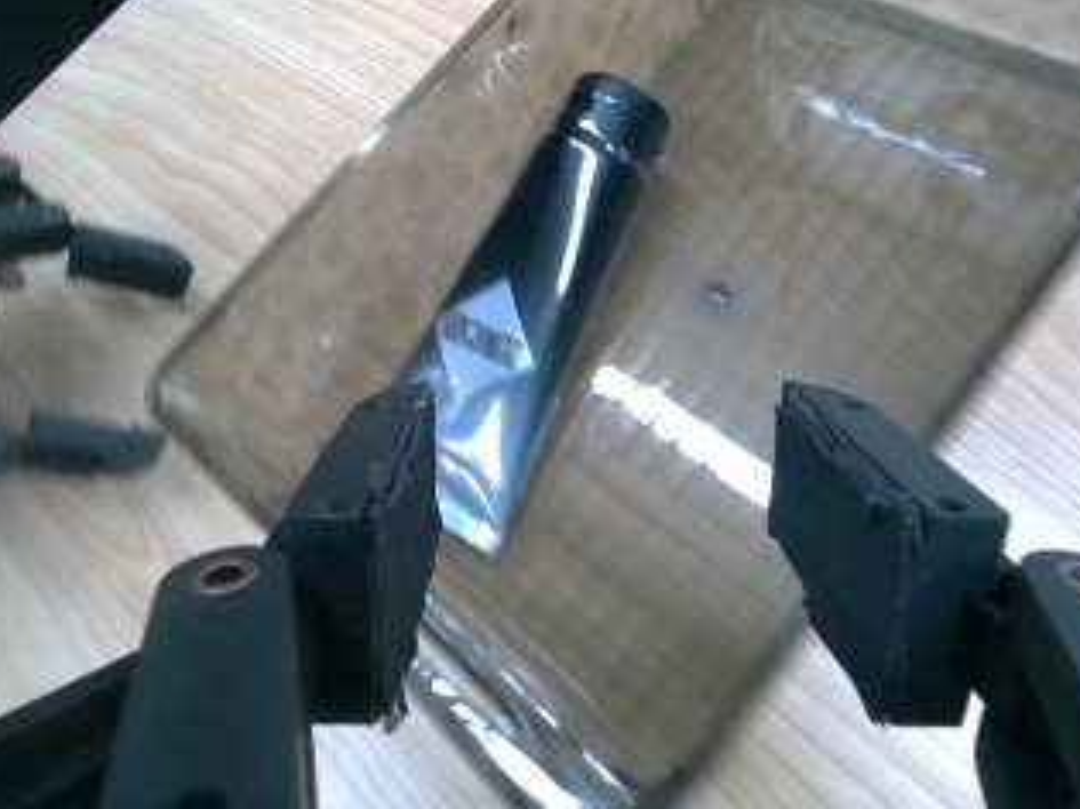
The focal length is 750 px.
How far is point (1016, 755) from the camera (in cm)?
6.5
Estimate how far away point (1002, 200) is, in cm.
22.5
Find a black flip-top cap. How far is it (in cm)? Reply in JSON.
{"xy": [608, 111], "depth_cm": 22.8}
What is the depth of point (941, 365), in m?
0.212
